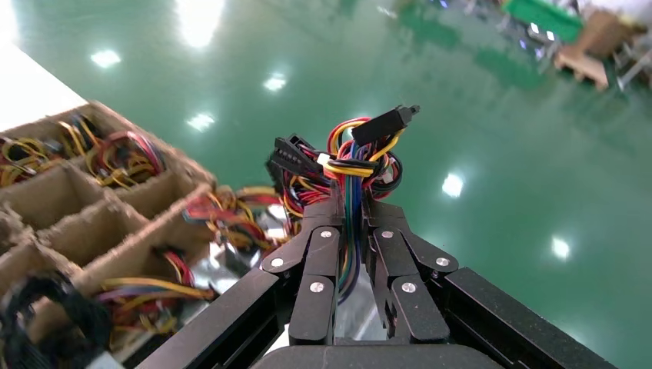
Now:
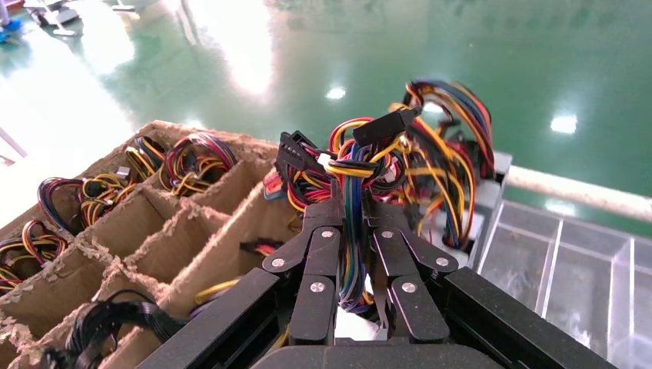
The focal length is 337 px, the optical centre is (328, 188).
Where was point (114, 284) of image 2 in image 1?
[24, 252]
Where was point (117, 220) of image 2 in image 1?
[35, 190]
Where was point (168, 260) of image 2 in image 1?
[78, 244]
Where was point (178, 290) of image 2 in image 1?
[91, 276]
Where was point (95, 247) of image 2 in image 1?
[6, 211]
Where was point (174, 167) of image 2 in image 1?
[105, 156]
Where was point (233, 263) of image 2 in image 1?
[140, 262]
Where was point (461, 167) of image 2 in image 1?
hidden
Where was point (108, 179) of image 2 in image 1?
[33, 146]
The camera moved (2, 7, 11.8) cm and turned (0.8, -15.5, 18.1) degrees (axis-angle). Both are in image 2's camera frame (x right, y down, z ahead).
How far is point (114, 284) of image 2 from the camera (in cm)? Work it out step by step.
Same point in image 1: (24, 252)
Lens distortion: small
Without the rotation = (24, 252) rotated by (-0.8, 15.5, -18.1) degrees = (186, 310)
Disparity in x = 186 − 114 = 72 px
Pixels from centre = 186 − 328 = -142 px
Depth = (focal length × move right − pixels from centre × move ahead) ÷ disparity = (337 × 2 − (-142) × 11.8) ÷ 72 = (674 − (-1675.6)) ÷ 72 = 2349.6 ÷ 72 = 32.6 cm
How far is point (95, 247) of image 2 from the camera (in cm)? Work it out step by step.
Same point in image 1: (6, 211)
Lens distortion: small
Without the rotation = (6, 211) rotated by (-0.8, 15.5, -18.1) degrees = (164, 280)
Disparity in x = 164 − 95 = 69 px
Pixels from centre = 164 − 328 = -164 px
Depth = (focal length × move right − pixels from centre × move ahead) ÷ disparity = (337 × 2 − (-164) × 11.8) ÷ 69 = (674 − (-1935.2)) ÷ 69 = 2609.2 ÷ 69 = 37.8 cm
